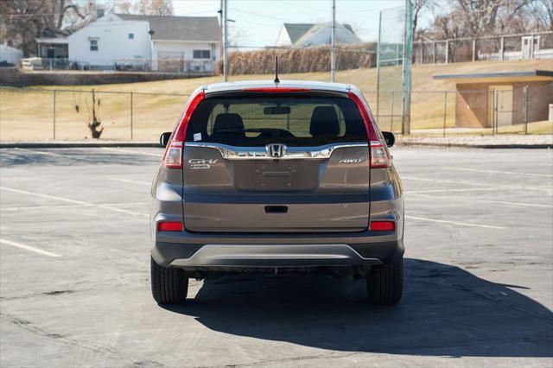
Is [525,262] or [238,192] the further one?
[525,262]

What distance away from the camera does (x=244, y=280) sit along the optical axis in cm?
871

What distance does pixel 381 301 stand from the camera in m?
7.51

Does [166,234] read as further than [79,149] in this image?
No

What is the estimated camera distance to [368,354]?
241 inches

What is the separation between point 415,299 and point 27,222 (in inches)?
262

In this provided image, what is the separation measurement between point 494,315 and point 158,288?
266 centimetres

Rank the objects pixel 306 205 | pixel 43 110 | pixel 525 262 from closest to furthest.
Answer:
pixel 306 205, pixel 525 262, pixel 43 110

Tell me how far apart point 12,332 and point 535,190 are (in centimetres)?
1253

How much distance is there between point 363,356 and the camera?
6090mm

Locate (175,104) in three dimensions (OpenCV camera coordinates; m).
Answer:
(-7.37, -5.78, 68.06)

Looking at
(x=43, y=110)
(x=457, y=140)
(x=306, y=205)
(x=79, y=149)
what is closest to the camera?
(x=306, y=205)

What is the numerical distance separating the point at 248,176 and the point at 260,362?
1.42 meters

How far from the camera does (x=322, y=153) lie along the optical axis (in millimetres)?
6734

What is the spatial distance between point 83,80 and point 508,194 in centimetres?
6393

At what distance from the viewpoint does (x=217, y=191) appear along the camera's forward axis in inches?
264

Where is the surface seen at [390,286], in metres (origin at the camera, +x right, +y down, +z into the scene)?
(0.90, 0.81, 7.38)

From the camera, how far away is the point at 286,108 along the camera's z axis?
24.3ft

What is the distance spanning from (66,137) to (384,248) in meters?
34.3

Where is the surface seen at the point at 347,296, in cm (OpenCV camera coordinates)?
(61, 97, 798)

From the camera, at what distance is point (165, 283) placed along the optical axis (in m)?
7.38

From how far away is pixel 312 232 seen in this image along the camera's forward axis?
669 cm
